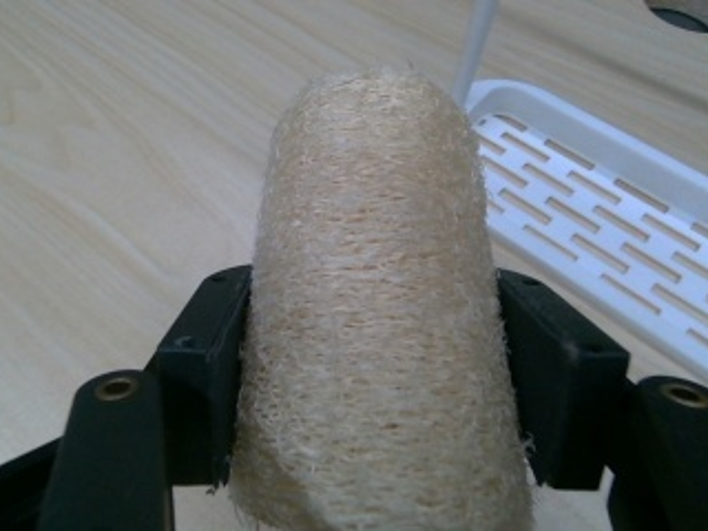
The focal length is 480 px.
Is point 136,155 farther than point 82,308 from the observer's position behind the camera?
Yes

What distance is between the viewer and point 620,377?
6.5 cm

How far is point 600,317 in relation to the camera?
17.2 cm

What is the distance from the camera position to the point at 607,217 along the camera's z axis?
0.192 metres

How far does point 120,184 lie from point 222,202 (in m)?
0.043

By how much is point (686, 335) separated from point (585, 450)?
0.126 meters

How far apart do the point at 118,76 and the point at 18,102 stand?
46 millimetres

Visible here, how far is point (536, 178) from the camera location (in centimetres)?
20.0

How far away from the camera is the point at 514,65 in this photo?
0.788 ft

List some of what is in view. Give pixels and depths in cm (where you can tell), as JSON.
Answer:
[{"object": "slotted tray", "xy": [627, 255], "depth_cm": 18.4}, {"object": "loofah sponge", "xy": [377, 299]}]

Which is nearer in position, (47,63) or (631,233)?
(631,233)

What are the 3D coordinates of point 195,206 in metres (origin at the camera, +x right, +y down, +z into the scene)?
(-0.062, -0.023, 0.185)

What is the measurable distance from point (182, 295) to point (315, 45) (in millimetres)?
145

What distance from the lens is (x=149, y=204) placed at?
0.184 m

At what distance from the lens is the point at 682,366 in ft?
0.542

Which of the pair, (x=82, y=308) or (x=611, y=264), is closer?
(x=82, y=308)

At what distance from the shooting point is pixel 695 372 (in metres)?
0.164

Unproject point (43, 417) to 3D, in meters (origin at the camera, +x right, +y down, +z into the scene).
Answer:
(-0.098, 0.048, 0.144)
